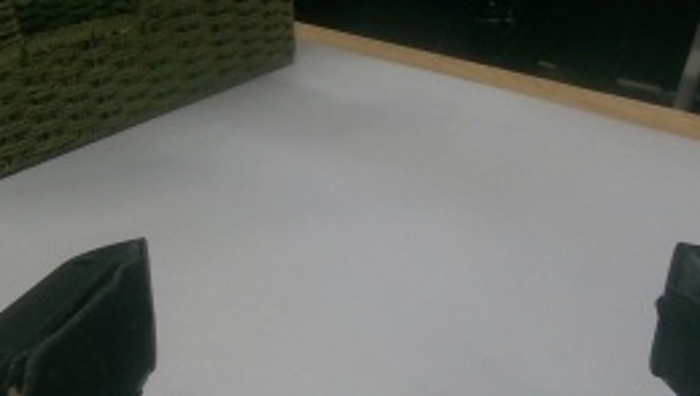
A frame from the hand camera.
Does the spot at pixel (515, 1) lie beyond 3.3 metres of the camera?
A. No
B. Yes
A
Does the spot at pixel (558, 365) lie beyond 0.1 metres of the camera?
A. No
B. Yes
B
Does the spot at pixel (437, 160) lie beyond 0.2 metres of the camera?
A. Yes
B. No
A
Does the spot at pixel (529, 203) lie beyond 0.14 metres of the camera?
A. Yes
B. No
A
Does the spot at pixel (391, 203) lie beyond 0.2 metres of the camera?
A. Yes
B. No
A
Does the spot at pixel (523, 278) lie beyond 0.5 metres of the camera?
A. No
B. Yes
A
